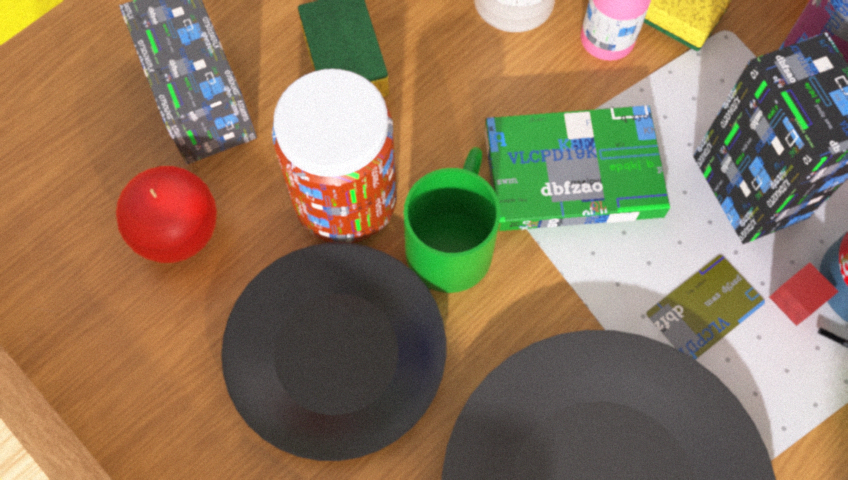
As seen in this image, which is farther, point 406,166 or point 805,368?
point 406,166

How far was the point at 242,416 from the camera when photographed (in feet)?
2.358

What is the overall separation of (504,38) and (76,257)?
42.5 cm

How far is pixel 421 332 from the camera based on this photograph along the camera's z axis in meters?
0.752

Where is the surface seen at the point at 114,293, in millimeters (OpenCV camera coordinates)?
(-256, 44, 778)

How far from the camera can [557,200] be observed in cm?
78.3

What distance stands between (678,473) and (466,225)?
0.259m

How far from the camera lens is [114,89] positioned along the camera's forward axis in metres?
0.849

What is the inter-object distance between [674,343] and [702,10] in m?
0.306

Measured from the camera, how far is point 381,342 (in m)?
0.759

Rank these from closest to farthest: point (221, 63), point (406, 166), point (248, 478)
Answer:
point (248, 478) < point (221, 63) < point (406, 166)

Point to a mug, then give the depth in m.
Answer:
[451,226], 0.796 m

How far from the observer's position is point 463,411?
28.23 inches

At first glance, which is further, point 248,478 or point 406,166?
point 406,166

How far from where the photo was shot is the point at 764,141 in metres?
0.700

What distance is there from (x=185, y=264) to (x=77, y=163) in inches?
5.48

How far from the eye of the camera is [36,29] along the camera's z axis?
87.3cm

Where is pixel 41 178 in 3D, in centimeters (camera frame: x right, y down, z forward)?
(-33.1, -5.3, 81.7)

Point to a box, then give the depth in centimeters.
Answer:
[576,168], 79.4 centimeters
